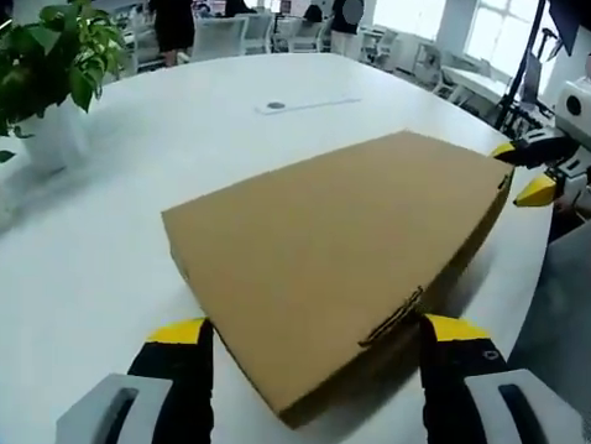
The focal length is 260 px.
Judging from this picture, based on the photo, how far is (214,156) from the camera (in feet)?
1.27

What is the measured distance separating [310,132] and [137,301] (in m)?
0.39

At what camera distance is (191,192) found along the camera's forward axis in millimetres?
326

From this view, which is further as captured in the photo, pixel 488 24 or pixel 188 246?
pixel 488 24

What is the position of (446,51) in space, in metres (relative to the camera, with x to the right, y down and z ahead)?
(2.818, -3.220, 3.551)

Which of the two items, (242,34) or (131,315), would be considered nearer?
(131,315)

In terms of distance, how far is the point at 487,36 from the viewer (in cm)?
279.9

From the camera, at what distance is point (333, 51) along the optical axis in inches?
127.18

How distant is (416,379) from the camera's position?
18.4cm

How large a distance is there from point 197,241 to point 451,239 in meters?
0.14

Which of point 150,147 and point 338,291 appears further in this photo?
point 150,147

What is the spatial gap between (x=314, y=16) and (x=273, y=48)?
0.69 metres

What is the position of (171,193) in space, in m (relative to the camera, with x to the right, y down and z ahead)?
(-0.168, -0.036, 0.322)

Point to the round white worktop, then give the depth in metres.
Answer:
[136, 158], 0.371 metres

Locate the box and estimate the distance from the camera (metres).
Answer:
(340, 257), 0.117 metres

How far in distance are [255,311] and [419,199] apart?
4.61 inches

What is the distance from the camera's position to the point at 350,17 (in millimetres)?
2737

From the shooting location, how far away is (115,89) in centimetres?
63.6

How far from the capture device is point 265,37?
223.8 centimetres
